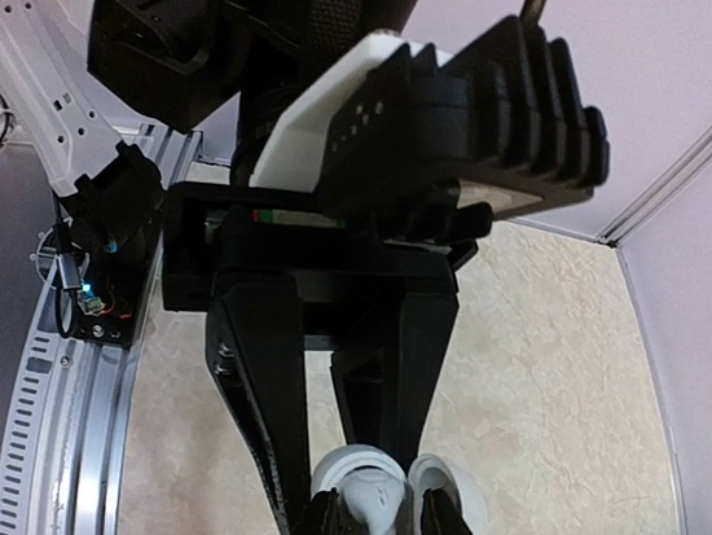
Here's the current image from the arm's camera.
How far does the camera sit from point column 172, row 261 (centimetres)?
The camera is 12.6 centimetres from point column 172, row 261.

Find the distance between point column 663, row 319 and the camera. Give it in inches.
Estimated at 23.7 inches.

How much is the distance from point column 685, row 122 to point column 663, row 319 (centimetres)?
Around 32.0 centimetres, point to point.

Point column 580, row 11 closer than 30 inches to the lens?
yes

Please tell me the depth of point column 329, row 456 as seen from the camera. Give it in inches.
Looks like 4.1 inches.

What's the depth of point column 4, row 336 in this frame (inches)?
It's about 14.0 inches away.

